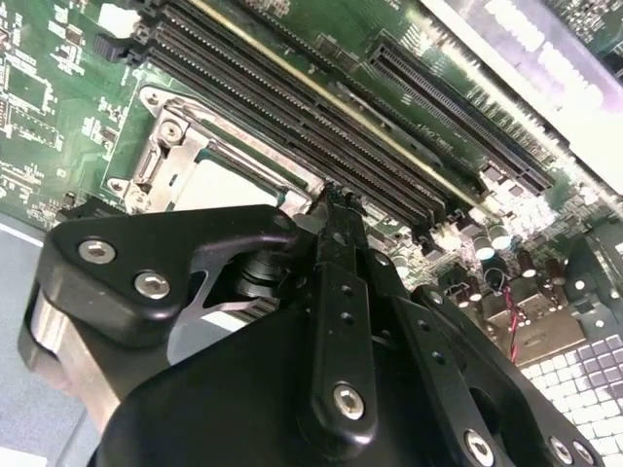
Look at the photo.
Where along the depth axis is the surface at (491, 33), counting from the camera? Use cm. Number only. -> 6.3
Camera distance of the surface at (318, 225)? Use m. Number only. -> 0.129
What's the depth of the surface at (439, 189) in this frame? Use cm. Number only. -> 16.3
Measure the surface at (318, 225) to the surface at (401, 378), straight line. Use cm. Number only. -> 6.1
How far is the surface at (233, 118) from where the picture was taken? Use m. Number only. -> 0.157
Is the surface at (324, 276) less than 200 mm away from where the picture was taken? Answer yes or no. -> yes
